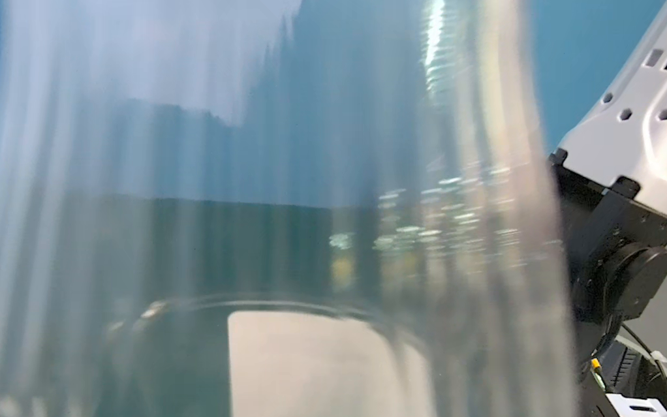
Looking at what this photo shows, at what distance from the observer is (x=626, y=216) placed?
10.53 inches

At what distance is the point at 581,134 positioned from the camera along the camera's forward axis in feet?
0.960

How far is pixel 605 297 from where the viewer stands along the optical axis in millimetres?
283

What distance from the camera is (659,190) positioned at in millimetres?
264

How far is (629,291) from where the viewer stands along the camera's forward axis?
0.279 m

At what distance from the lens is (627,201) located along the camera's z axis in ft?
0.866

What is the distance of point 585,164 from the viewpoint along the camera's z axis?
0.946 feet
